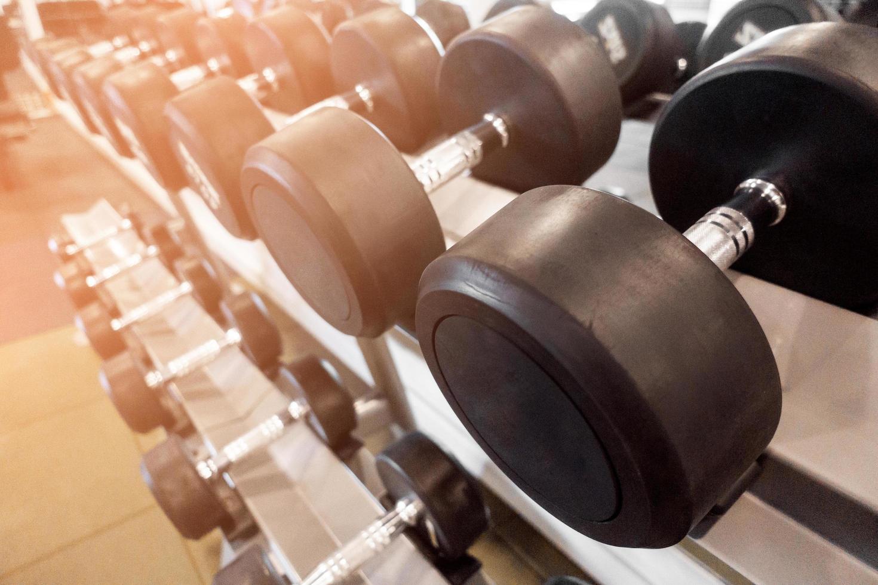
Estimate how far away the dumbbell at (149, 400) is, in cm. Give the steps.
Edge pixels: (113, 405), (273, 322)
True size ≈ 36.7 cm
Size in pixels = √((273 - 113)² + (405 - 322)²) = 180 px
Focal length ≈ 540 px
Distance = focal length · true size / size in pixels = 540 · 36.7 / 180 = 110.1 cm
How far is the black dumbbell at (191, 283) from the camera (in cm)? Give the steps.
Edge pixels: (81, 331), (219, 281)
True size ≈ 35.7 cm
Size in pixels = √((219 - 81)² + (331 - 281)²) = 147 px
Distance = focal length · true size / size in pixels = 540 · 35.7 / 147 = 131.1 cm
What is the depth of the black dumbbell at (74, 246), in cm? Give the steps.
Edge pixels: (48, 248), (131, 210)
True size ≈ 27.4 cm
Size in pixels = √((131 - 48)² + (248 - 210)²) = 91 px
Distance = focal length · true size / size in pixels = 540 · 27.4 / 91 = 162.6 cm
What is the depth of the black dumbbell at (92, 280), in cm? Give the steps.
Edge pixels: (56, 283), (170, 227)
True size ≈ 35.2 cm
Size in pixels = √((170 - 56)² + (283 - 227)²) = 127 px
Distance = focal length · true size / size in pixels = 540 · 35.2 / 127 = 149.7 cm
